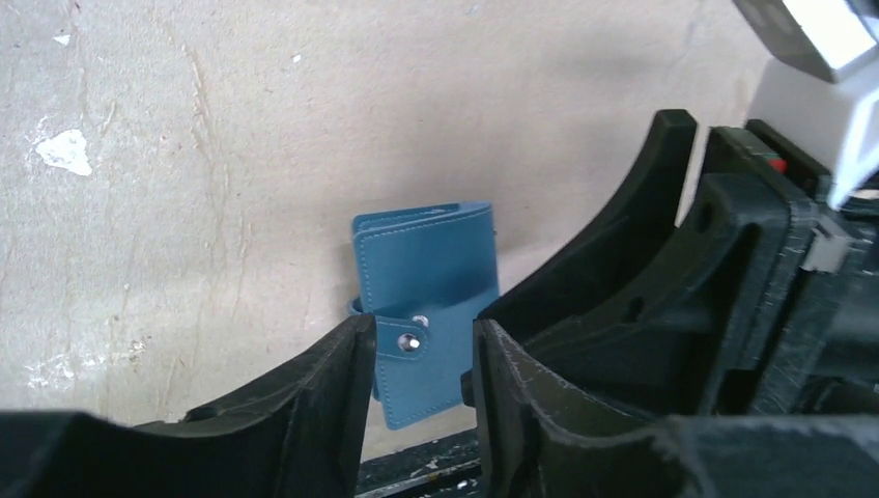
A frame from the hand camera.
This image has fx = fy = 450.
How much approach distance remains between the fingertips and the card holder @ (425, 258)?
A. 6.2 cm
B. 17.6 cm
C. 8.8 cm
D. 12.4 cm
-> A
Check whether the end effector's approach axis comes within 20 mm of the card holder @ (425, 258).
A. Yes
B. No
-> B
